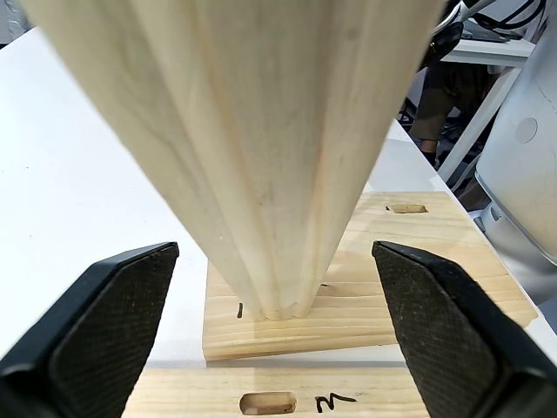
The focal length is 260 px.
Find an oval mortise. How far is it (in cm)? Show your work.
Pixel: (264, 402)
Edges: (239, 403), (296, 403)
Apparent size = 296 - 239 = 57 px
True size ~ 2.8 cm
Distance = focal length * true size / apparent size = 260 * 2.8 / 57 = 12.8 cm
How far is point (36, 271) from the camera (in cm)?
20.0
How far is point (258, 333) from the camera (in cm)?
15.0
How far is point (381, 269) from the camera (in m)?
0.09
